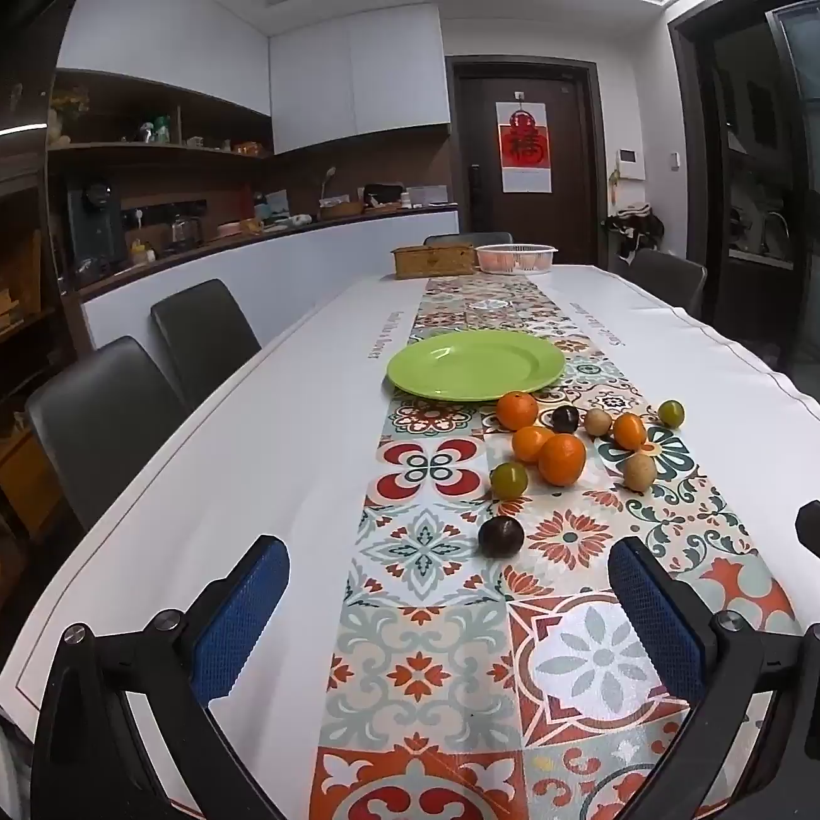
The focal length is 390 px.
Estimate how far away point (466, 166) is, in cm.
208.2
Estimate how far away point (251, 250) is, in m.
1.394
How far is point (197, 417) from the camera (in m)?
0.453
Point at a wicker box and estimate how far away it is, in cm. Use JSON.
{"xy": [419, 260], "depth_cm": 113.9}
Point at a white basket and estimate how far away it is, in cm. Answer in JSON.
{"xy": [492, 257], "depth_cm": 112.4}
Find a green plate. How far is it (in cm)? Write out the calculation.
Pixel: (468, 366)
Edges: (387, 371), (564, 360)
Span in the image = √((564 − 387)² + (371 − 360)²) = 177 px
Real span ≈ 21.6 cm
Distance from the camera = focal length × real span ÷ span in the image = 390 × 21.6 ÷ 177 = 47.6 cm
